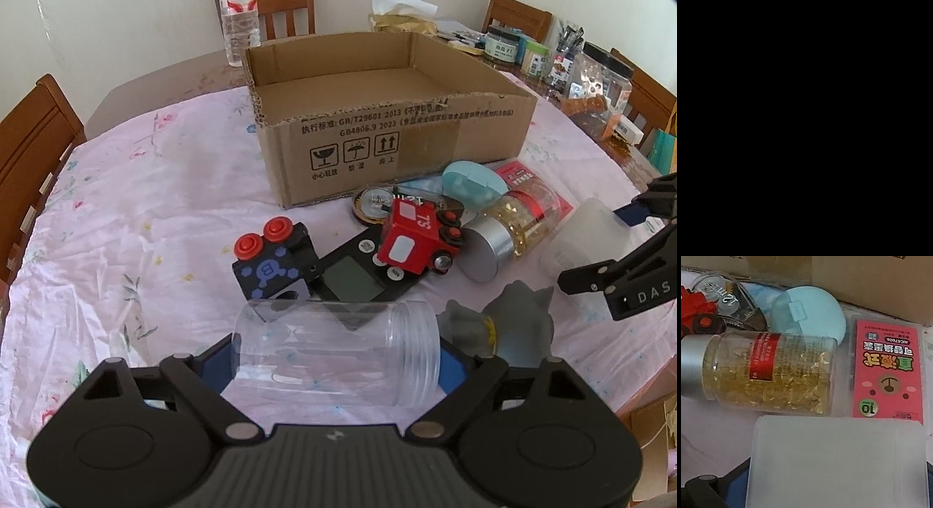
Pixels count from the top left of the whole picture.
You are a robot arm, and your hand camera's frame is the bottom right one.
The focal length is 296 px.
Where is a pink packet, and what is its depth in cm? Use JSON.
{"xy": [887, 368], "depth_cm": 19.0}
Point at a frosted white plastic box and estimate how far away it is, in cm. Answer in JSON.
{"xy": [838, 472], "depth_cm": 11.6}
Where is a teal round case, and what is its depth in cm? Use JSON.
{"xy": [806, 314], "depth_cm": 19.1}
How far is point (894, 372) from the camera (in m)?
0.190
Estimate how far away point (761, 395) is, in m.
0.150
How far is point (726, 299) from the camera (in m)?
0.204
